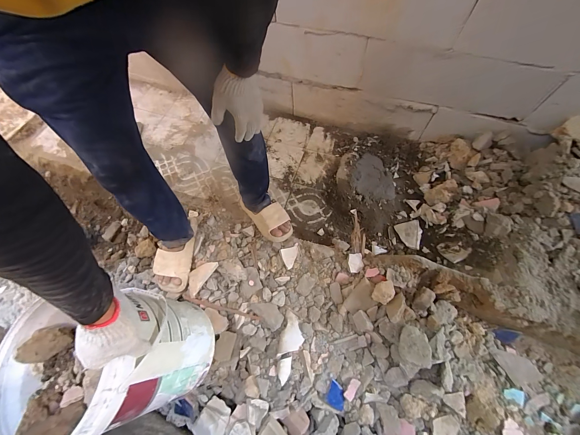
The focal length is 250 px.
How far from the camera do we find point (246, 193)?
87.8 cm

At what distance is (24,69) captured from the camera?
0.386m

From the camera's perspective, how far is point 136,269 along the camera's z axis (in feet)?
3.175

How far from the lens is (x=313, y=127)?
1168 millimetres

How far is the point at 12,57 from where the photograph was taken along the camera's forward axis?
1.232 ft

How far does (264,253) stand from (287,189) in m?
0.316

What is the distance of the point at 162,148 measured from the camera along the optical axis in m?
1.167

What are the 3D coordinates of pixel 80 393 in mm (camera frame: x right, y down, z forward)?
(-378, 318, 446)

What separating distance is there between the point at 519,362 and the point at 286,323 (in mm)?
699

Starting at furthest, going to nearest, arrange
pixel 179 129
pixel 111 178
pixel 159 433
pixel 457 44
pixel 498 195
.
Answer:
pixel 179 129 → pixel 498 195 → pixel 457 44 → pixel 159 433 → pixel 111 178

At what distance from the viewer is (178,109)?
4.201 ft

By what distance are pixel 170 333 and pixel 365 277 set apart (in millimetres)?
542

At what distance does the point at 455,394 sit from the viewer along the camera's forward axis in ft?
2.281

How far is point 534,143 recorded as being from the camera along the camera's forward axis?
0.840 metres

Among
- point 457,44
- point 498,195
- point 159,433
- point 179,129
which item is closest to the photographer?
point 159,433

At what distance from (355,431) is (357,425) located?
1.4 centimetres

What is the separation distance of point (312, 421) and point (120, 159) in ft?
2.784

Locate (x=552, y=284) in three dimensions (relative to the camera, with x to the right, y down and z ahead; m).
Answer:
(0.723, 0.184, 0.682)

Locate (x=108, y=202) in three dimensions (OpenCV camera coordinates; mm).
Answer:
(-808, -69, 1096)

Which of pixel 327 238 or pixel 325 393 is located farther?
pixel 327 238

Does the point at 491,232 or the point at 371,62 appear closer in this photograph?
the point at 491,232

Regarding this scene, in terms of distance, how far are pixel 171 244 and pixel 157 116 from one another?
2.549 ft

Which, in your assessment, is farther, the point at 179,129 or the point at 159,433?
the point at 179,129
